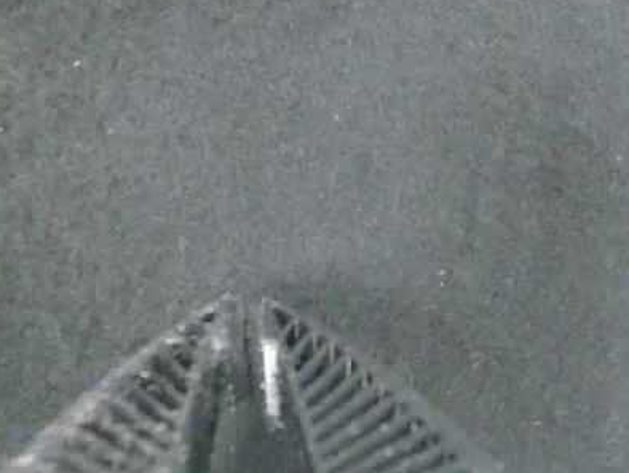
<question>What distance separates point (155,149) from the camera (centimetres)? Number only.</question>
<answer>15.0</answer>
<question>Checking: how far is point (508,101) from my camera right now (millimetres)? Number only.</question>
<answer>186</answer>
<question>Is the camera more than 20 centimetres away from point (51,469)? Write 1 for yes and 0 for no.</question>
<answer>0</answer>
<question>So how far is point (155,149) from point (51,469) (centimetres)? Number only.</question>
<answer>7.7</answer>
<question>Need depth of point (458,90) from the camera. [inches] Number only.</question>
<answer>7.1</answer>
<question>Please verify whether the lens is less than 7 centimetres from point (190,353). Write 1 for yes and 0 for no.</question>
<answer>0</answer>
